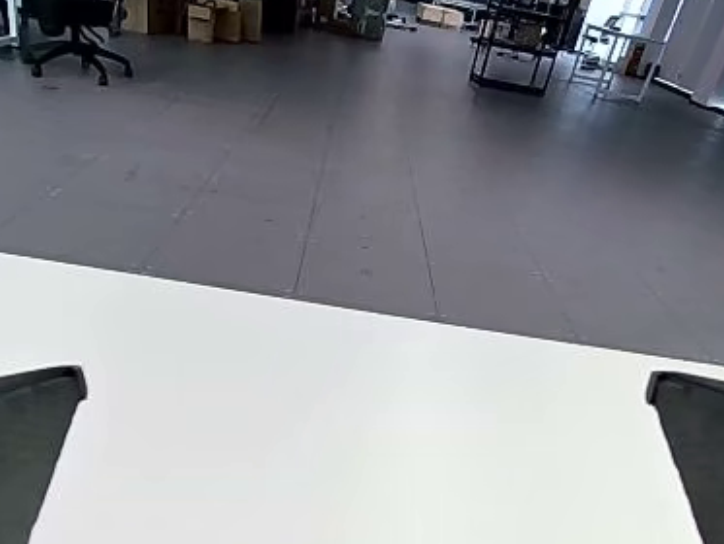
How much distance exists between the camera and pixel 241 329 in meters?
0.393

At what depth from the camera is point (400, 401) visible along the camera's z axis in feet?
1.159

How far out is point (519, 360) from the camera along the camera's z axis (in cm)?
41.9

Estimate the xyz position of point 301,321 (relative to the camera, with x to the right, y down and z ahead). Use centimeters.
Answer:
(-4.2, 3.5, 41.5)

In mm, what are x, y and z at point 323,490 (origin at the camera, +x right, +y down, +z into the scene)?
(-19, 108, 280)

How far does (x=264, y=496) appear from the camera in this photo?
27.0 centimetres

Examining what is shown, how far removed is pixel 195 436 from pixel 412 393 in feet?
0.444

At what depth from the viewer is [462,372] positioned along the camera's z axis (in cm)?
39.4

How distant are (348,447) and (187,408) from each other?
0.090 meters

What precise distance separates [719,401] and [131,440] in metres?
0.273

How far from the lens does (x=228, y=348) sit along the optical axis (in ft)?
1.221

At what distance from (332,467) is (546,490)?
0.117m

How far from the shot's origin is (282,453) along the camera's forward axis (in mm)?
297

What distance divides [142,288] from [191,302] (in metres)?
0.036

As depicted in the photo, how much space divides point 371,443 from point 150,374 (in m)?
0.135

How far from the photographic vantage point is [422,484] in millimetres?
294

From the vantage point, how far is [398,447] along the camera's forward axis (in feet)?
1.040

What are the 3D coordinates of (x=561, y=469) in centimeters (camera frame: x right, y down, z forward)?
(11.4, 11.2, 32.1)
